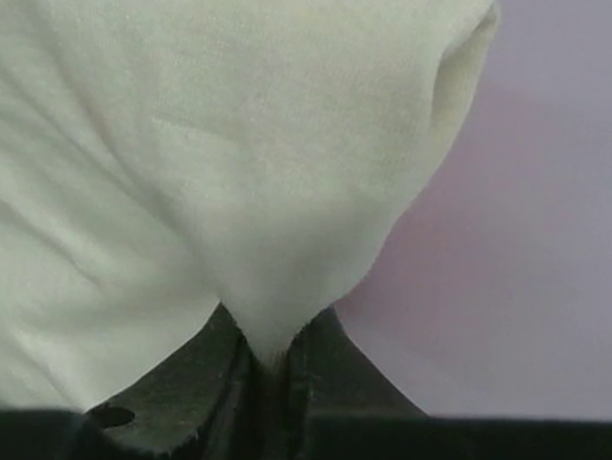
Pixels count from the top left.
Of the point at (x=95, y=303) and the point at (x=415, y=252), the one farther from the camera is the point at (x=415, y=252).
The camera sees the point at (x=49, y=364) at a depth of 0.187 meters.
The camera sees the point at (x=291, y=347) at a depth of 0.102 meters.
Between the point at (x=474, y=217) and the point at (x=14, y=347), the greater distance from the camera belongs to the point at (x=474, y=217).
